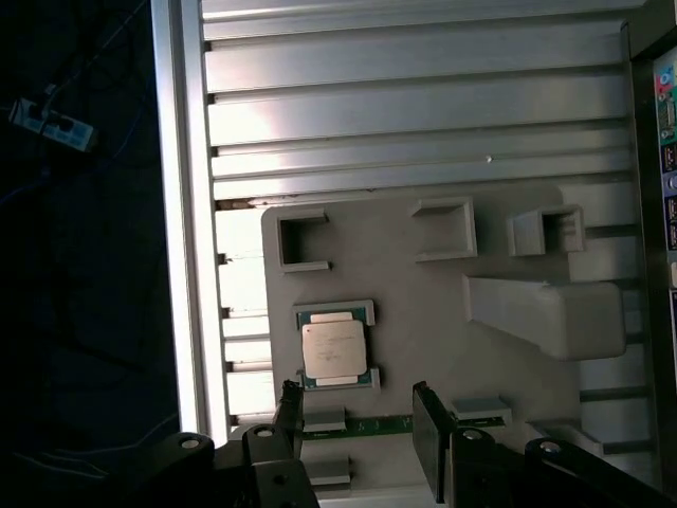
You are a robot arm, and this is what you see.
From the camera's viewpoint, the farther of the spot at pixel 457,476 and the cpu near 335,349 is the cpu near 335,349.
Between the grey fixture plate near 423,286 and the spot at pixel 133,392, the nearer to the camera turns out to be the grey fixture plate near 423,286.
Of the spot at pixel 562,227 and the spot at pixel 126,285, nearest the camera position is the spot at pixel 562,227.
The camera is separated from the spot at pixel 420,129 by 307 millimetres.
